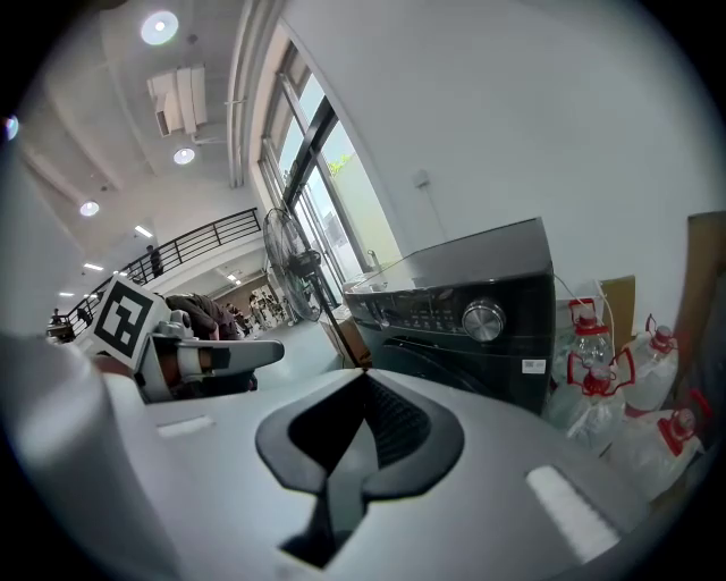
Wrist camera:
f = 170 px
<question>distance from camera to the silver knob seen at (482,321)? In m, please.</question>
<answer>It's roughly 0.221 m from the lens.</answer>
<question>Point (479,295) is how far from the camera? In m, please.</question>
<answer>0.224 m.</answer>
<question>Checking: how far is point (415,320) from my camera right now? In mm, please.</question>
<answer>Estimated at 349 mm.</answer>
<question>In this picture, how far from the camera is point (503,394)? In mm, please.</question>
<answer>I'd say 247 mm.</answer>
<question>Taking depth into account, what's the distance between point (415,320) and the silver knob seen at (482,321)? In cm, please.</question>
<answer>About 14.6 cm.</answer>
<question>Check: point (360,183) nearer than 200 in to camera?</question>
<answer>yep</answer>
